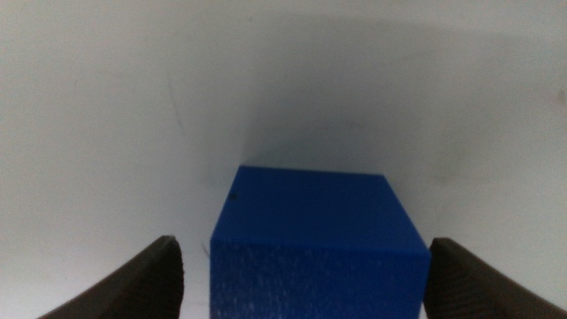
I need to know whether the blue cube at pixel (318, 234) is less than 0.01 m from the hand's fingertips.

No

